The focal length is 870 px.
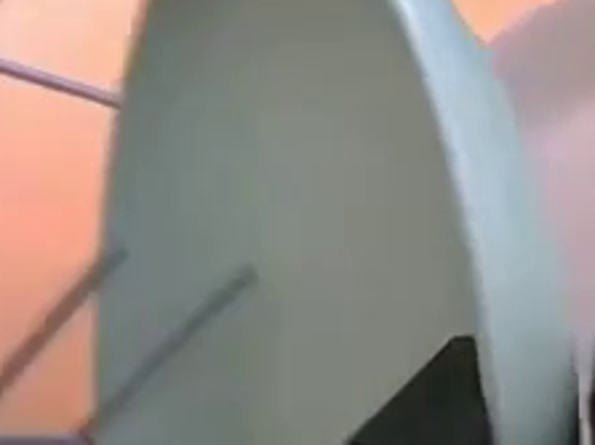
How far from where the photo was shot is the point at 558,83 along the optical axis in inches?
7.95

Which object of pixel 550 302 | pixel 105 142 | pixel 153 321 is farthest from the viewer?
pixel 105 142

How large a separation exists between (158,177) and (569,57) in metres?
0.103

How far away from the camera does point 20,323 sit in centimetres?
31.9

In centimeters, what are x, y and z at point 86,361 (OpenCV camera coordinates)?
(-7.4, 5.0, 32.6)

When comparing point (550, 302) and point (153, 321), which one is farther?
point (153, 321)

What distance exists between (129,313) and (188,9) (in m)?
0.078

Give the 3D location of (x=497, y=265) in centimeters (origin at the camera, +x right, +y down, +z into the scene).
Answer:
(2.1, 0.4, 8.9)

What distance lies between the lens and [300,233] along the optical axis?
18.3cm

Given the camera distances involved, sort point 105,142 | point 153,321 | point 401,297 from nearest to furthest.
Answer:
point 401,297 < point 153,321 < point 105,142

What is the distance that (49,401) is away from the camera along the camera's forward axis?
309mm

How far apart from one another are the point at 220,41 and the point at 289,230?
44 mm

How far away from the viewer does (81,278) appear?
1.121ft

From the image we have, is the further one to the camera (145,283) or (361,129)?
(145,283)

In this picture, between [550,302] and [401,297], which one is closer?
[550,302]

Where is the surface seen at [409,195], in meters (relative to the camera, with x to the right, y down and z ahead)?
(0.020, -0.005, 0.148)

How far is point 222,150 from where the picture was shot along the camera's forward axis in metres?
0.201

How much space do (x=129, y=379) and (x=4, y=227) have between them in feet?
0.446

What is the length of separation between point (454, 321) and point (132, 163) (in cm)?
11.0

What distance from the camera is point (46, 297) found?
33.1 centimetres

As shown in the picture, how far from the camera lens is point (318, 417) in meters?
0.177

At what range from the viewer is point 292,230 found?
0.185 metres

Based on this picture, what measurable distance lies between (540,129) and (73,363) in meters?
0.194
